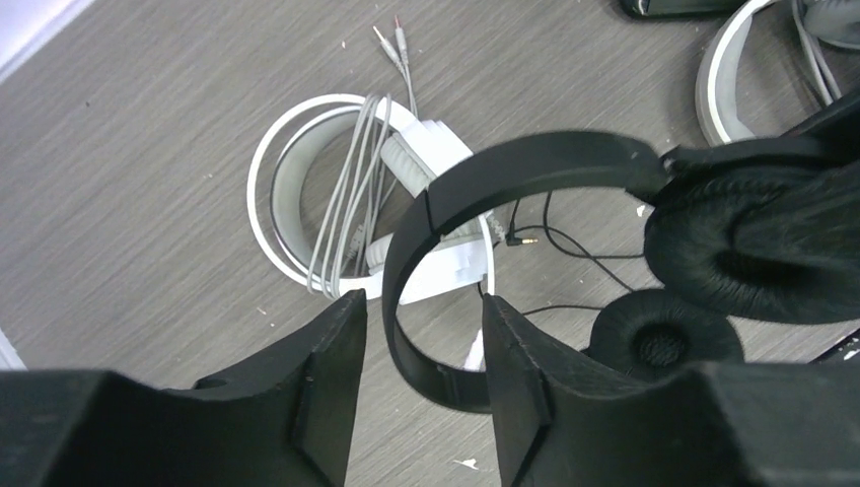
Question: To find the black headset at (706, 187) in a copy of this photo flipped top-to-bottom, should you look on the right or left?
Answer: right

Question: Counting objects from the left edge of the photo, would the black headband at (542, 162) be counted before the black headset at (706, 187)?
Answer: yes

